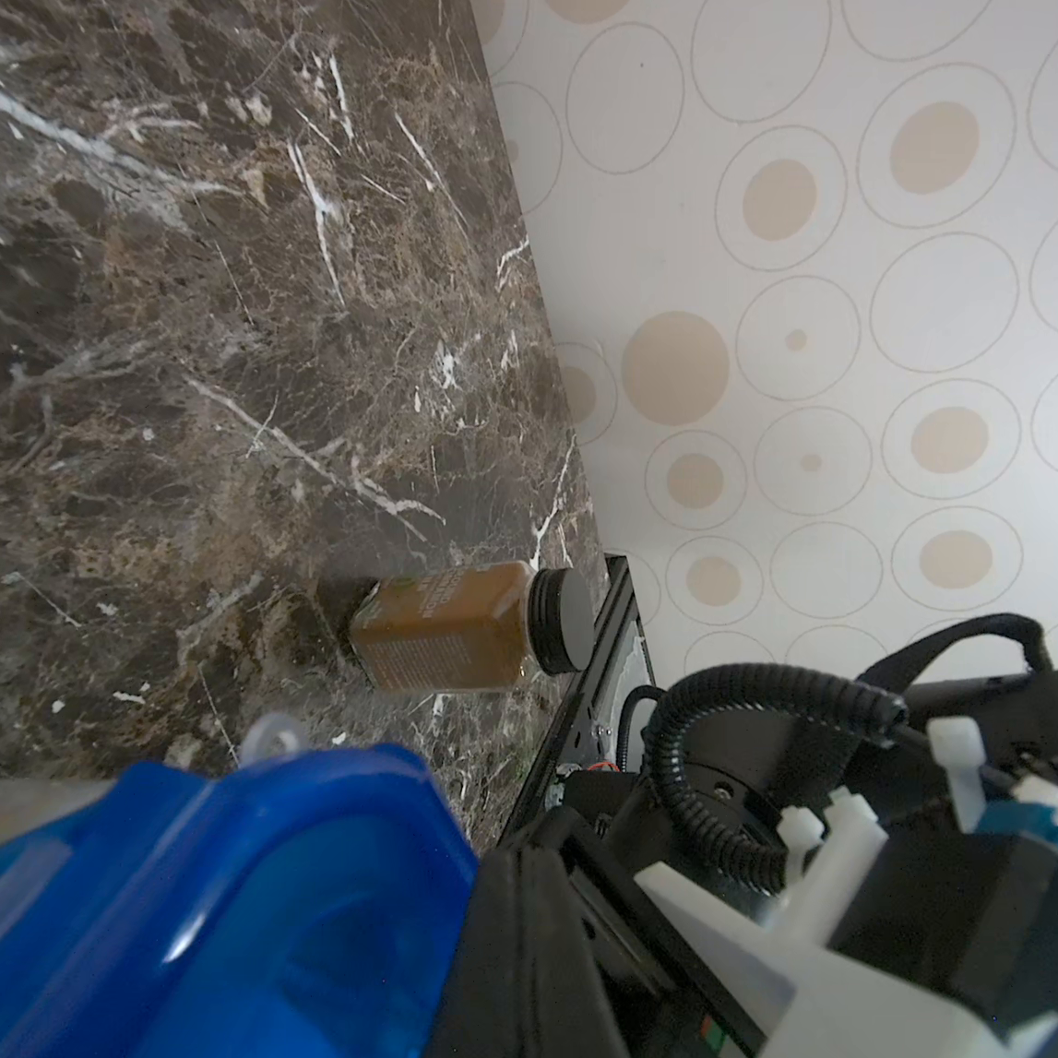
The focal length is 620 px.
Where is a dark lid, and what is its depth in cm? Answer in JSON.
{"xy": [562, 617], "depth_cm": 25.1}
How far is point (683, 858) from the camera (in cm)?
16.9
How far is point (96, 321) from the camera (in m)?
0.201
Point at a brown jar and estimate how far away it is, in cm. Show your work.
Pixel: (463, 629)
Edges: (351, 643), (592, 615)
Size in pixels = √((592 - 351)² + (643 - 615)²) = 243 px
Real size ≈ 11.1 cm
Distance = focal length × real size / size in pixels = 620 × 11.1 / 243 = 28.3 cm
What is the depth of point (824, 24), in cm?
48.1
